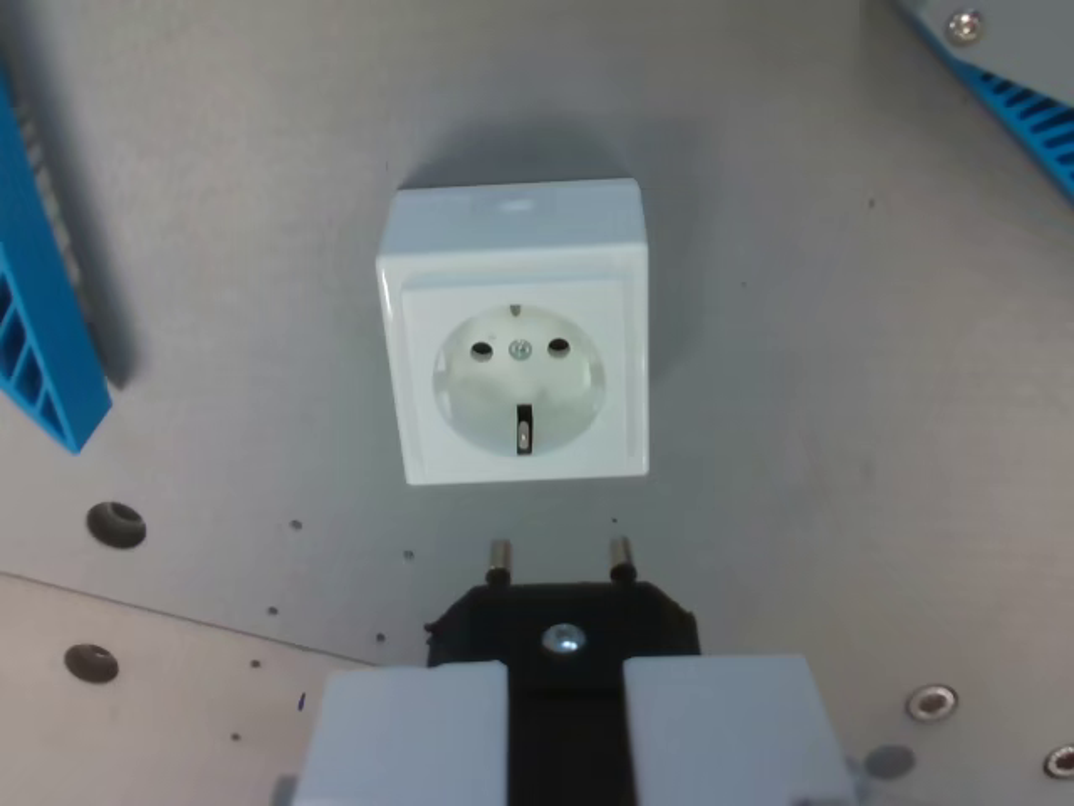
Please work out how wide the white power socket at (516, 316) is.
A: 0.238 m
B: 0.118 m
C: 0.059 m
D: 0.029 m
C
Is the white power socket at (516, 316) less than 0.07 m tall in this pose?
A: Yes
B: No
A
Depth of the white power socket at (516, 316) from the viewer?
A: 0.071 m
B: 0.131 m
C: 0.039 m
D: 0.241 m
D
